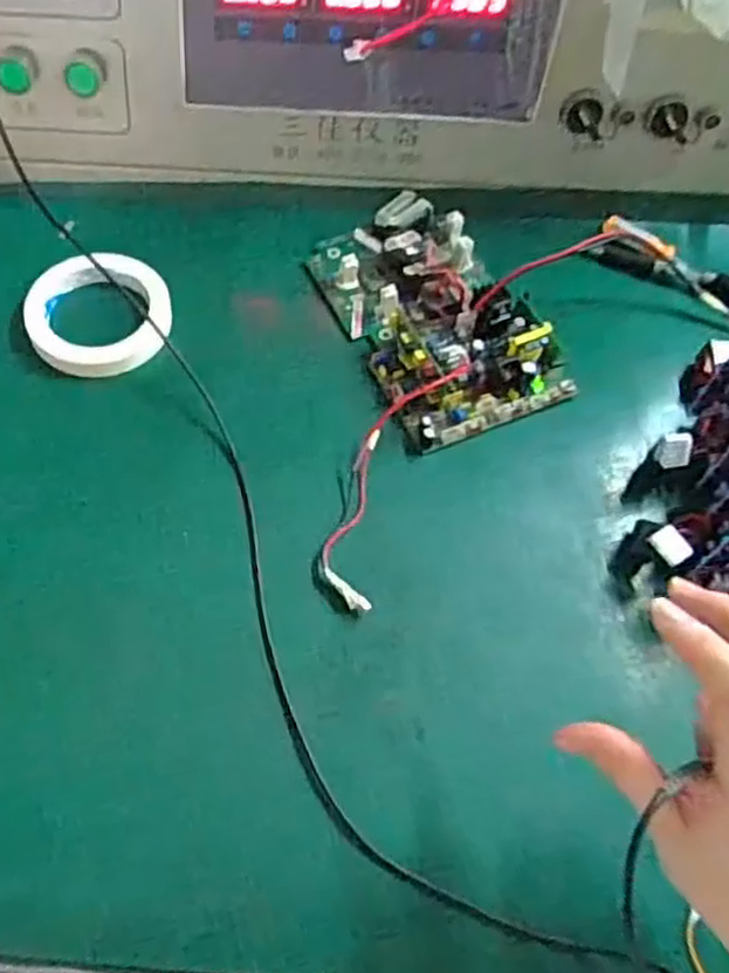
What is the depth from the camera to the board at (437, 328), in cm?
58.9
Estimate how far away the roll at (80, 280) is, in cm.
59.5
